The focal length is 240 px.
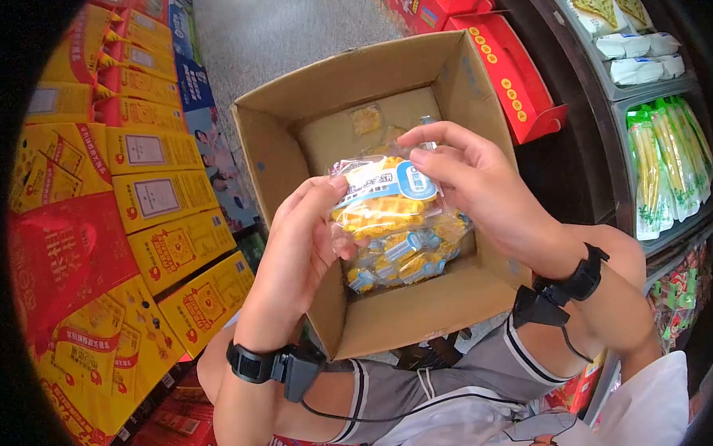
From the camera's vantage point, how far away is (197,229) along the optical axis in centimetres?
43.3

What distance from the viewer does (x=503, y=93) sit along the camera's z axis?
0.344m

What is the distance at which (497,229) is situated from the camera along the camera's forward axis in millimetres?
157

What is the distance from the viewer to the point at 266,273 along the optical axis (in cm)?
18.2

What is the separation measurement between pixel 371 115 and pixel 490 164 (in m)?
0.515

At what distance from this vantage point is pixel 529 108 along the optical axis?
33.6cm

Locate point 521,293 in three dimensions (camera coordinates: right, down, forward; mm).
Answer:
(158, 67, 187)

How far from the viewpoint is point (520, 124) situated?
0.350 metres

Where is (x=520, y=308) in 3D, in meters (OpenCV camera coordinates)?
(0.153, 0.081, 0.179)

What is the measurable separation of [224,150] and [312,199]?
2.177 feet

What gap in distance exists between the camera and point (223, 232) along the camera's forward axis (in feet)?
1.732

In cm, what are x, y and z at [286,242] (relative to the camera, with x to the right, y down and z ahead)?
(-5.3, 1.5, 17.6)

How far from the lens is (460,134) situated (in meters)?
0.186

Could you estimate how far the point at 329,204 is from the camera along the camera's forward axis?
19.0cm
